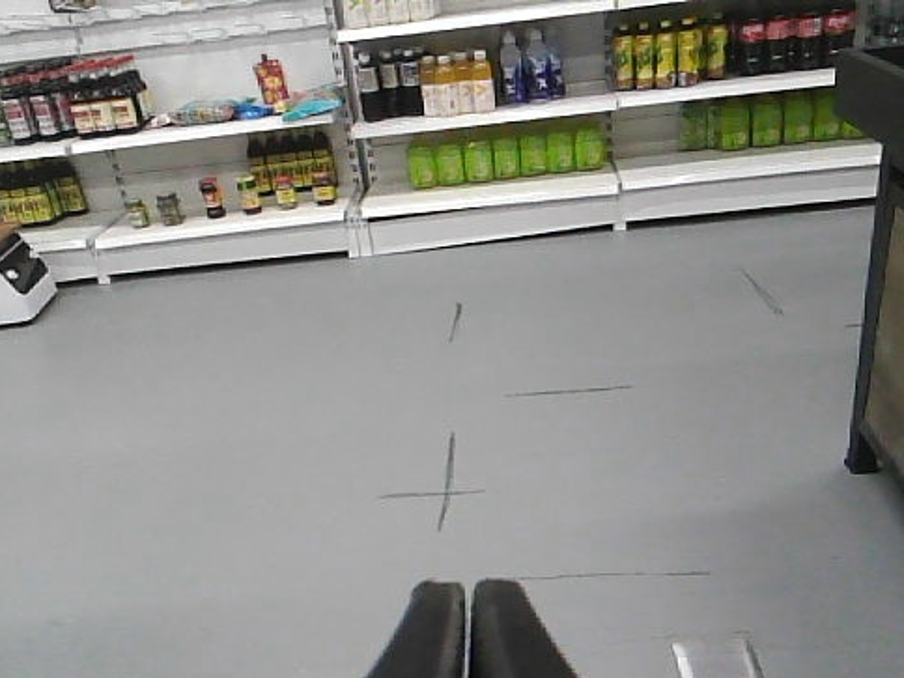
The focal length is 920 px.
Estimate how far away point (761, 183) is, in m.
3.168
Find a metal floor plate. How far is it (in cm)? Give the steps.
Pixel: (718, 665)
Endpoints: (679, 674), (759, 666)
Apparent span = √((759 − 679)² + (674 − 666)²) = 80 px
True span ≈ 11.8 cm
Depth = focal length × true span ÷ apparent span = 920 × 11.8 ÷ 80 = 135.7 cm
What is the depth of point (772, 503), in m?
1.729
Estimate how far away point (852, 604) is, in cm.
147.3
